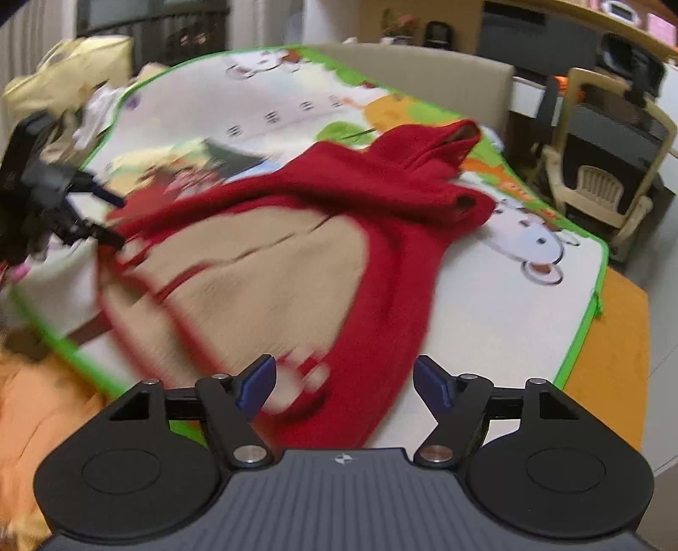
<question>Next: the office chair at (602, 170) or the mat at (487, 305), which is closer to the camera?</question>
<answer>mat</answer>
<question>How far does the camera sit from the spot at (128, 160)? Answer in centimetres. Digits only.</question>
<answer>50.6</answer>
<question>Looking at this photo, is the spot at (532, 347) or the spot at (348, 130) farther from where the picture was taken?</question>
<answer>spot at (348, 130)</answer>
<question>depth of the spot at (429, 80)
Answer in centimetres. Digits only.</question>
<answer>128.1</answer>
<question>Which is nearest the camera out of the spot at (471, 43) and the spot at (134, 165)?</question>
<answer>spot at (134, 165)</answer>
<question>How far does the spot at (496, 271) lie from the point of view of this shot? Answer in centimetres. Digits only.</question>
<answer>33.4</answer>
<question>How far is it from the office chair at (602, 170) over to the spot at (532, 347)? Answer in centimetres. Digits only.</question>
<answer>102.5</answer>
